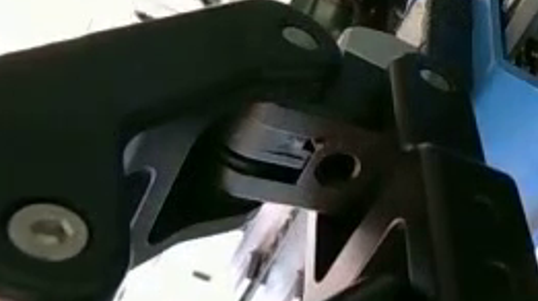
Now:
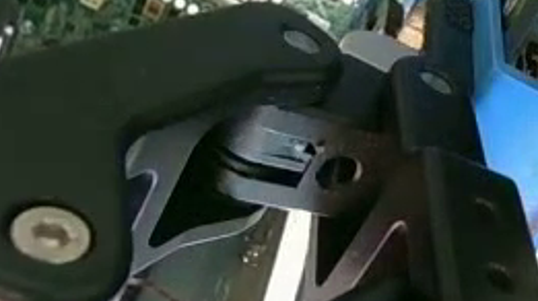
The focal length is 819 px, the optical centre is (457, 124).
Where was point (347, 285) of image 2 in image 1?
on the gripper
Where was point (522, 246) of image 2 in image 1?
on the gripper
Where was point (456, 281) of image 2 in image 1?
on the gripper
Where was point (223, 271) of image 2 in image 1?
out of view
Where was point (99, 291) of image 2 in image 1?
on the gripper
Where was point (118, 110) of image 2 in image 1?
on the gripper
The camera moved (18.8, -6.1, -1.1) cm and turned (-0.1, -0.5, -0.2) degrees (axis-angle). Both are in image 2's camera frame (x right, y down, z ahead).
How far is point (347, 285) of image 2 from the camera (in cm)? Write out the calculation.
Match in image 1: it moves with the camera, so can't triangulate
Depth ≈ 10.0 cm
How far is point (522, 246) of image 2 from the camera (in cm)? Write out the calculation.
Match in image 1: it moves with the camera, so can't triangulate
Depth ≈ 8.8 cm
